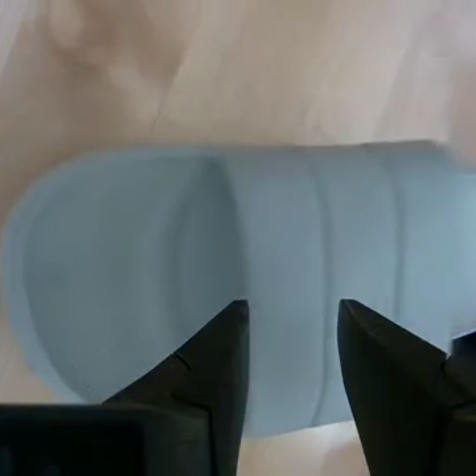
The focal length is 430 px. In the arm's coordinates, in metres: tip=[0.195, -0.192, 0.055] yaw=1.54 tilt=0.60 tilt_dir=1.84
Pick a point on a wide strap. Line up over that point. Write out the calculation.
Wide strap: at (332, 225)
Spot straight below the gripper: (257, 305)
Gap right in the image ≈ 0.023 m
Gap up in the image ≈ 0.021 m
Image right, in the arm's axes = (cos(yaw), sin(yaw)) = (cos(1.54), sin(1.54)) = (0.031, 1.000)
Image up, in the arm's axes = (-sin(yaw), cos(yaw)) = (-1.000, 0.031)
Move = gap right × image right + gap up × image up = 0.023 × (0.031, 1.000) + 0.021 × (-1.000, 0.031) = (-0.020, 0.024) m
Target = tip + move = (0.195, -0.192) + (-0.020, 0.024) = (0.175, -0.168) m
Distance to move = √((-0.020)² + 0.024²) = 0.031 m
Lined up before moving (within 0.02 m)? 0.031 ≥ 0.02, so no
